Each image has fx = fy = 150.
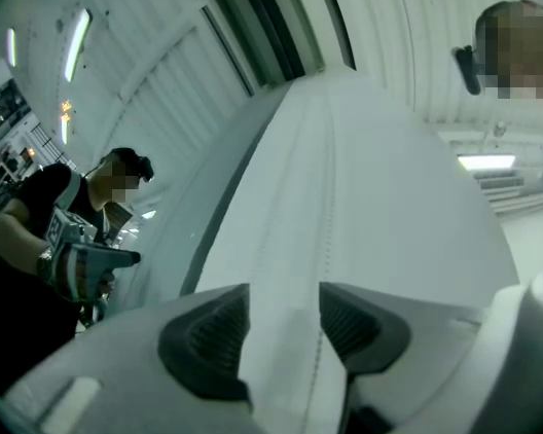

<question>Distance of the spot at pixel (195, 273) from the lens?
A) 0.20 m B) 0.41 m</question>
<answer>A</answer>
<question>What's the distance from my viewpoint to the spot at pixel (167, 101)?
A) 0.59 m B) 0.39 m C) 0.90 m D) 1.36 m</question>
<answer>D</answer>
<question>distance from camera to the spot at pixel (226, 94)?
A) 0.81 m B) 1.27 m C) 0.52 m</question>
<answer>B</answer>
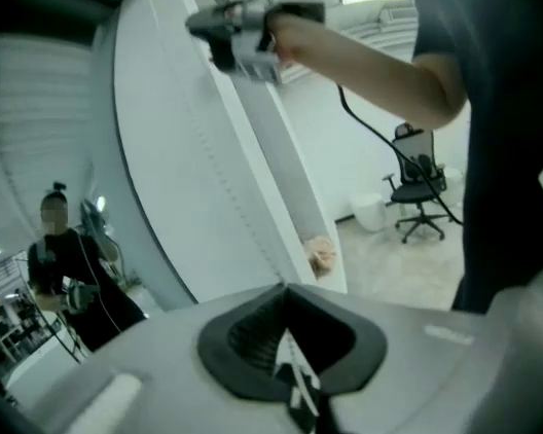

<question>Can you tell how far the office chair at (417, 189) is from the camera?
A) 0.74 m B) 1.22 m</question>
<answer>B</answer>
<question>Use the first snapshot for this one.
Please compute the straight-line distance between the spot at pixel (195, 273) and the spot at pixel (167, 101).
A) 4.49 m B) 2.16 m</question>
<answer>B</answer>
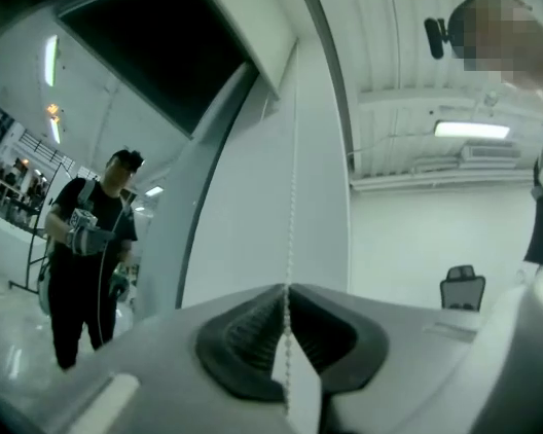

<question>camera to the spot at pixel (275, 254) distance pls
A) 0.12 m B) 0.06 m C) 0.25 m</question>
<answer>C</answer>
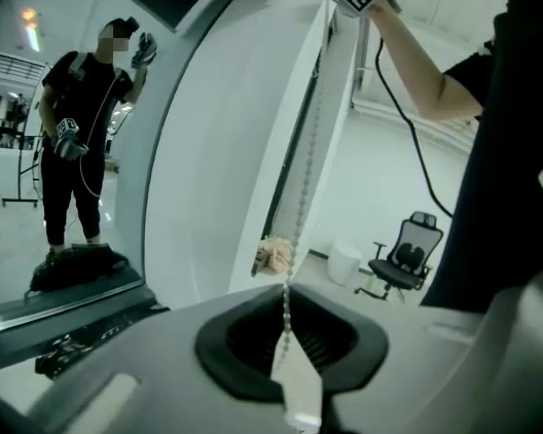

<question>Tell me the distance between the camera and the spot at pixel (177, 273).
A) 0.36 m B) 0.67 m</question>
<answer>A</answer>
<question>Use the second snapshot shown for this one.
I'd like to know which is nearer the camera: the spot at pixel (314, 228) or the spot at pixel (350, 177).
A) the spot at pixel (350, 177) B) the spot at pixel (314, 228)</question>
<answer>B</answer>
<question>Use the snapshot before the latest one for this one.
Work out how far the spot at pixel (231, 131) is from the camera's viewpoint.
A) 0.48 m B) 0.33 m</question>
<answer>A</answer>
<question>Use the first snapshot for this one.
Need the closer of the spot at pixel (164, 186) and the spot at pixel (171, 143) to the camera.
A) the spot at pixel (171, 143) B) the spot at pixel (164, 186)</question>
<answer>A</answer>
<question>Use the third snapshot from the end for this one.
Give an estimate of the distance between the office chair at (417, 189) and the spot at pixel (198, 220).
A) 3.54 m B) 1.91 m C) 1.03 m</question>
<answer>B</answer>
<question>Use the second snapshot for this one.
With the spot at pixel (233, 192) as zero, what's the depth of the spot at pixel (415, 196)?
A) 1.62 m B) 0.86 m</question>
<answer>B</answer>
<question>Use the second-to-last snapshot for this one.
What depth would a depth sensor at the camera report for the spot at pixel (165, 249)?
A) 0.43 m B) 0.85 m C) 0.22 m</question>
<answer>A</answer>
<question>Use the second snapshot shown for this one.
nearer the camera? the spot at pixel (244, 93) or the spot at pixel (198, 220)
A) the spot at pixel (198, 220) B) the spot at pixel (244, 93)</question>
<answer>A</answer>
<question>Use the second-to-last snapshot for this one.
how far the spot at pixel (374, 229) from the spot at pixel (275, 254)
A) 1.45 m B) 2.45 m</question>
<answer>B</answer>
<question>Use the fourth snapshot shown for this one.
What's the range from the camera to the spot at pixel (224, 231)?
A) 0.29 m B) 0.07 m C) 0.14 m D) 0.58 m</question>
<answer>A</answer>
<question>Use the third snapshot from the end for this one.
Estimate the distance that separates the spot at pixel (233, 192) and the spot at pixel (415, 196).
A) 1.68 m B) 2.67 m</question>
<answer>A</answer>
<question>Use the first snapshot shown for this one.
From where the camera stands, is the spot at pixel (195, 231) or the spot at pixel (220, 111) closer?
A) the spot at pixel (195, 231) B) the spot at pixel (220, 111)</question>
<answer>A</answer>
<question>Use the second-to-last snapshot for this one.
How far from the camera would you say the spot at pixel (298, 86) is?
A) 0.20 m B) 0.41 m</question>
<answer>B</answer>
